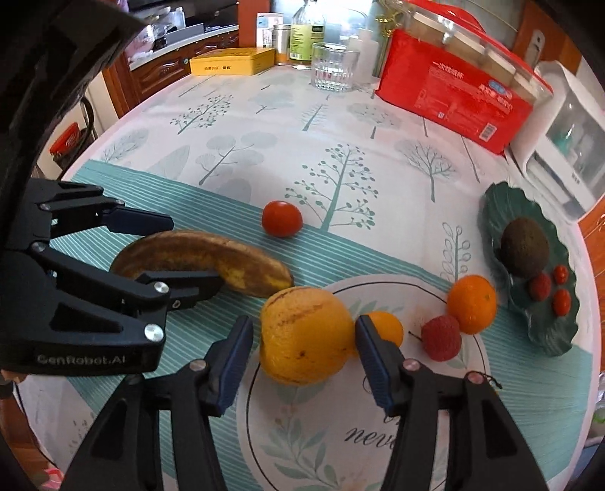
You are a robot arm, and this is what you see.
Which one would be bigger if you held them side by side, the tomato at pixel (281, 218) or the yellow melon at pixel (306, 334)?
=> yellow melon
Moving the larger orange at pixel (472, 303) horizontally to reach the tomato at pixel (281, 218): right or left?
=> left
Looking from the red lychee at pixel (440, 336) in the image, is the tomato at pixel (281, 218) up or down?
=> up
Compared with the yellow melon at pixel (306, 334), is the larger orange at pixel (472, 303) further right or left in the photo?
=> right
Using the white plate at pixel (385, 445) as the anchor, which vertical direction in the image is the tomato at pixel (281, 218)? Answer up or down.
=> up
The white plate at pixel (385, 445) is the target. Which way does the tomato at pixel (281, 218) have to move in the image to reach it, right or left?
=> right
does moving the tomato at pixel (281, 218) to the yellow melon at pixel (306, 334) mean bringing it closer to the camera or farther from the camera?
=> closer
